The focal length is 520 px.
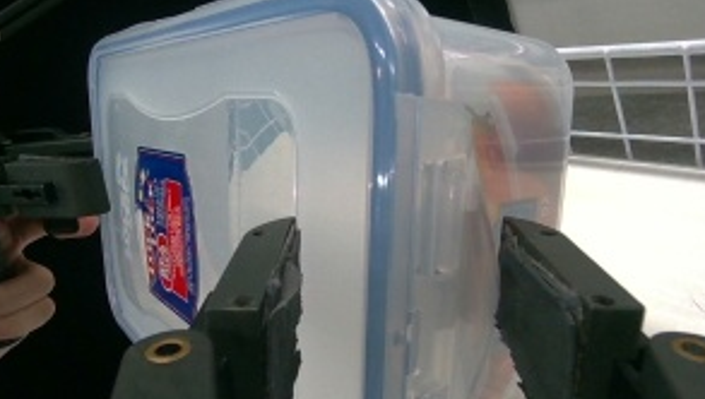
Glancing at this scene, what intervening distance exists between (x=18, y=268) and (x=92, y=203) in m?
0.092

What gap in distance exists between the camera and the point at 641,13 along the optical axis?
1.534m

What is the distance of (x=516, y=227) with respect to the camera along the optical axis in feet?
0.315

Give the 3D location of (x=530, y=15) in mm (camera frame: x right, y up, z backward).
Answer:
(584, 602, -1745)

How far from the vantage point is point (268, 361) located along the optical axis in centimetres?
6.9

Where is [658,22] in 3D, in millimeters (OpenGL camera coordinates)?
(880, 508, -1523)

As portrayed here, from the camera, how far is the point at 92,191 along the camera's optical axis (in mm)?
221

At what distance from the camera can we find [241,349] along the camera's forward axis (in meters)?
0.068

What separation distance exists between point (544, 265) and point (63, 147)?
0.256 m

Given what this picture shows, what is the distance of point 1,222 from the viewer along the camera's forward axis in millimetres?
262

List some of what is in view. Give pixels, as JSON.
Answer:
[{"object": "clear plastic container", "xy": [328, 183]}, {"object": "blue-rimmed lid", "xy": [244, 99]}]

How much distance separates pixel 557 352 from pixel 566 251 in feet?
0.062

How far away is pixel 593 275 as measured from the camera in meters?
0.078

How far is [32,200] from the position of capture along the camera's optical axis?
0.700 feet
